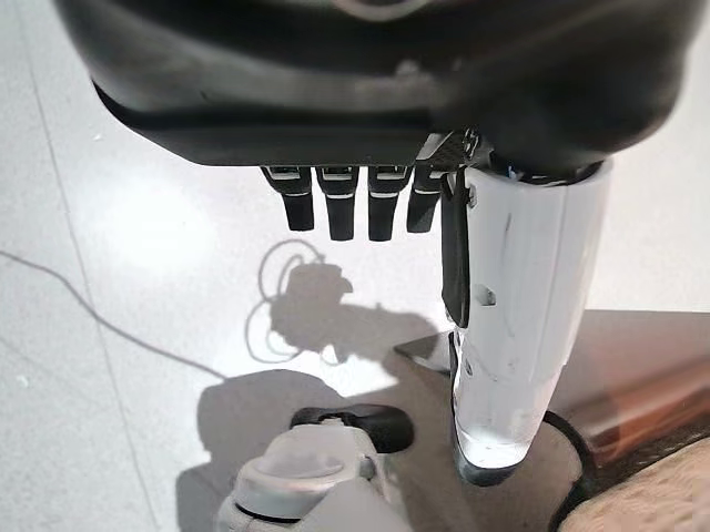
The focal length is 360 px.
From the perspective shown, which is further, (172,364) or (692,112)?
(692,112)

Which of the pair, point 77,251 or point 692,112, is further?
point 692,112

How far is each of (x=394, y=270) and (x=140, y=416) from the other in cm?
42.8

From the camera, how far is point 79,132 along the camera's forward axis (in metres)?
0.573

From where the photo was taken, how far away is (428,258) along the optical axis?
2.031 ft

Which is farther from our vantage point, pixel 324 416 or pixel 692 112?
pixel 692 112

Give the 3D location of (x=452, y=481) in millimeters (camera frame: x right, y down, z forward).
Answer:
(133, 338, 548)

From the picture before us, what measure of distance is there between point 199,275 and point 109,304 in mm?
129

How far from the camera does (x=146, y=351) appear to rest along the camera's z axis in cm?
52.2

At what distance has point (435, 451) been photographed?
1.822 feet

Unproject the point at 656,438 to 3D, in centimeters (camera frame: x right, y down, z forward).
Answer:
(20.4, 12.5, 25.0)

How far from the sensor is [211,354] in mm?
535

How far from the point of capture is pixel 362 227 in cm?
61.5

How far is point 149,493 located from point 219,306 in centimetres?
26.4

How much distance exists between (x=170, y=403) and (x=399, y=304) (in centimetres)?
37.0

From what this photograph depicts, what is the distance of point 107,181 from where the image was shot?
1.848ft

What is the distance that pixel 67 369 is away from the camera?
501 mm

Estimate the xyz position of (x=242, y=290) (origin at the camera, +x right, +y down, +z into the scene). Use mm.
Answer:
(-191, 48, 562)

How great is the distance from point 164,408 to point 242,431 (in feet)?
0.373

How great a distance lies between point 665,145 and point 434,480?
30.17 inches

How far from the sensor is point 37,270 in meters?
0.520
